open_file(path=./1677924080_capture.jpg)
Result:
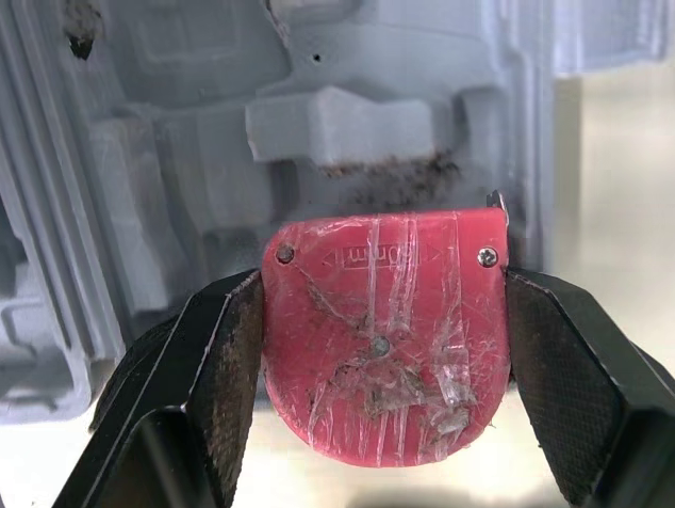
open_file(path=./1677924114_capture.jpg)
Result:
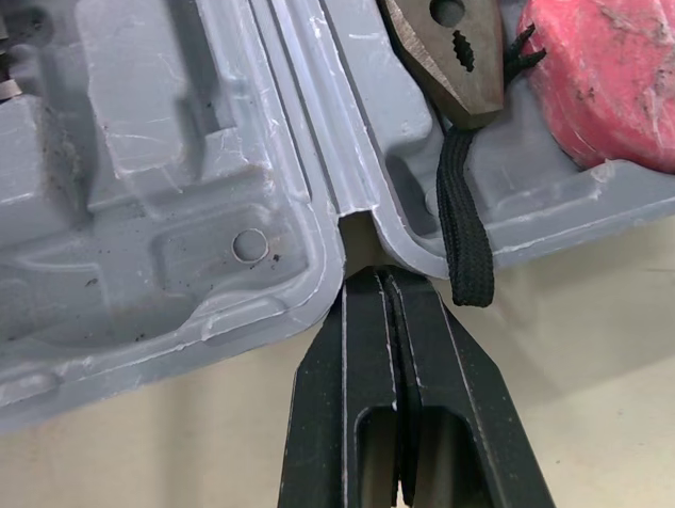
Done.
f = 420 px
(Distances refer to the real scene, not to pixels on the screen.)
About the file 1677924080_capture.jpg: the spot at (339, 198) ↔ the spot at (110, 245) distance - 6.4 cm.
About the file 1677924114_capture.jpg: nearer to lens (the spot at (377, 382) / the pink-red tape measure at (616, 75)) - The spot at (377, 382).
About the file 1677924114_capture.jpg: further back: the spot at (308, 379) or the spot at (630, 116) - The spot at (630, 116).
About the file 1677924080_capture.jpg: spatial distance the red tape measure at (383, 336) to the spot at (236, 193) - 5.4 cm.
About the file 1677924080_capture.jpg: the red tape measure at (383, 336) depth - 9.5 cm.
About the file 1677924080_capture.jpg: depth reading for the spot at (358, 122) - 10.2 cm.
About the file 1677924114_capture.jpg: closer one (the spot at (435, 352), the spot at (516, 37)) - The spot at (435, 352).
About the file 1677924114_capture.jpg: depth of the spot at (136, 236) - 10.1 cm.
